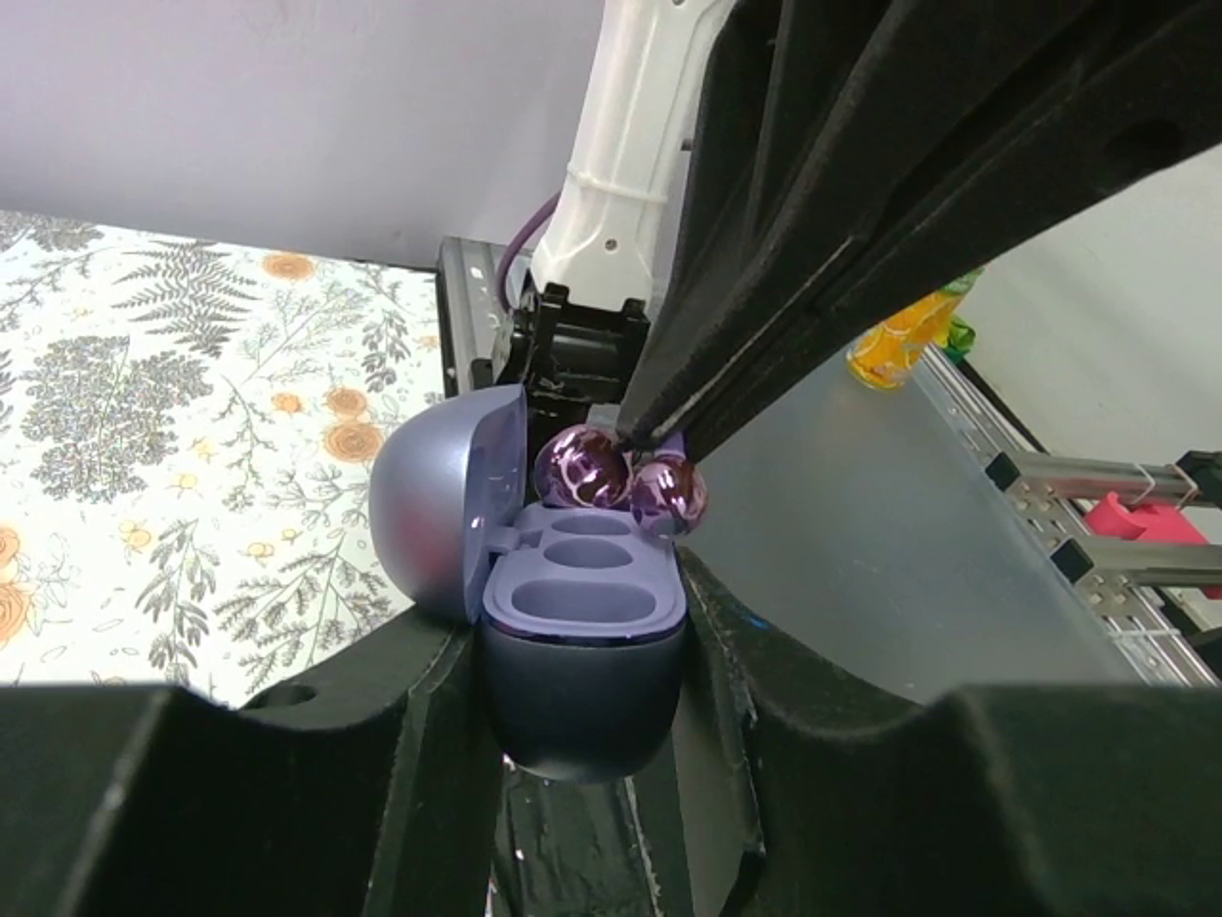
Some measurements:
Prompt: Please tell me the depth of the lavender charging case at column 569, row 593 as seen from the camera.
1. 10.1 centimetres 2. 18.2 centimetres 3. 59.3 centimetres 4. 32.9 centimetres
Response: 1

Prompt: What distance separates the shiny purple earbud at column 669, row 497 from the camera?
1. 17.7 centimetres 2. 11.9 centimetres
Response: 2

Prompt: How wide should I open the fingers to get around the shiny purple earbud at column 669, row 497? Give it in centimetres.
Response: 1.3 centimetres

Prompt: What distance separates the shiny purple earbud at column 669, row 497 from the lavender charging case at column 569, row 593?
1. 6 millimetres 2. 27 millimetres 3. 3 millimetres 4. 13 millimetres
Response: 2

